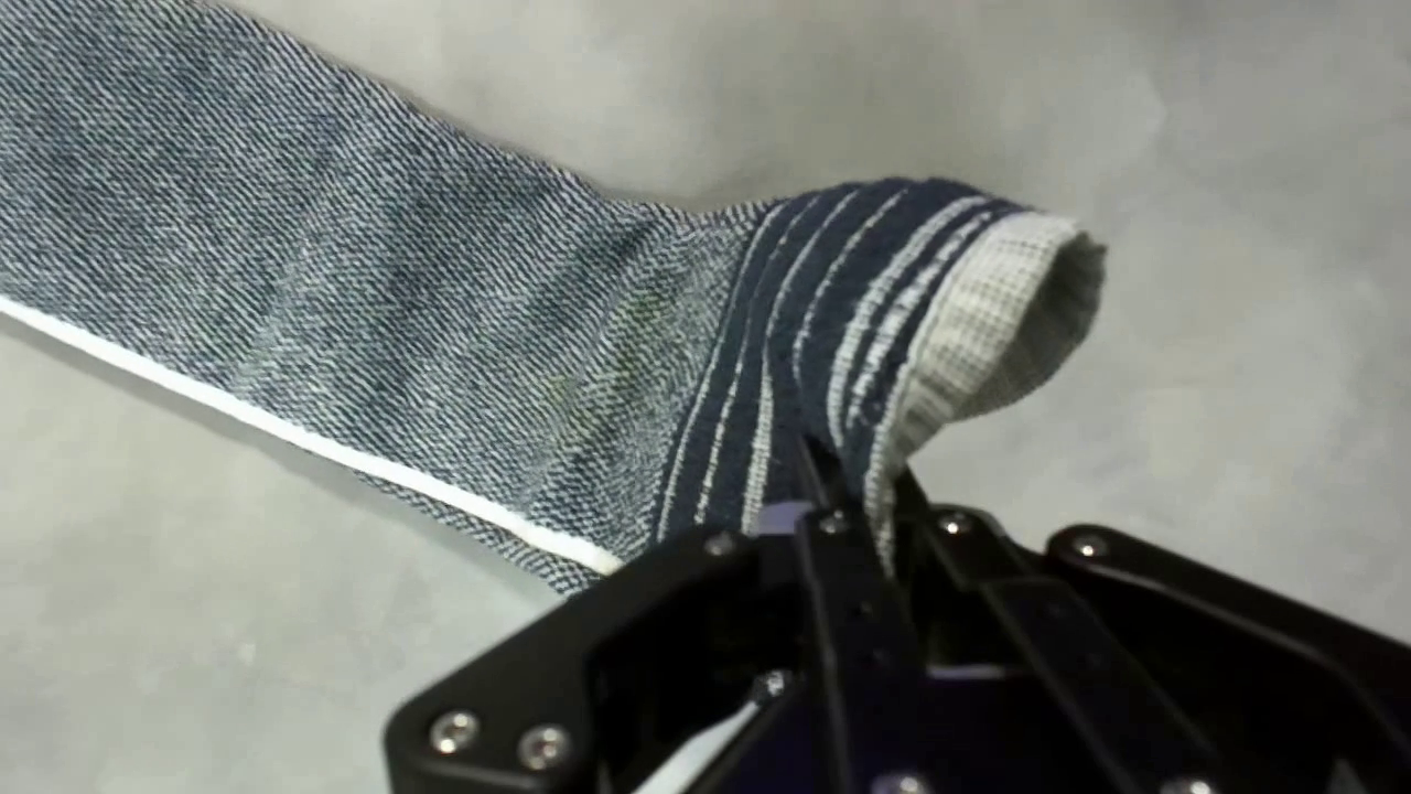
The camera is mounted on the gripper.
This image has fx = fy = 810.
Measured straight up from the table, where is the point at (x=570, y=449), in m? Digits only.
0.017
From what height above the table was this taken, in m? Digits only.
0.335
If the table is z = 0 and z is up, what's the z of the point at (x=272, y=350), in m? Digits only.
0.016
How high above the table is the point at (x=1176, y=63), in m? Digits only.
0.000
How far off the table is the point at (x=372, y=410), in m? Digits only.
0.017
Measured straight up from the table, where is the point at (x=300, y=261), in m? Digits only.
0.015
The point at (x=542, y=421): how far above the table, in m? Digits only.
0.015
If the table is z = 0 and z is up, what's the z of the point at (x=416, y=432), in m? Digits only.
0.016
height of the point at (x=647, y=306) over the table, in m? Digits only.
0.020
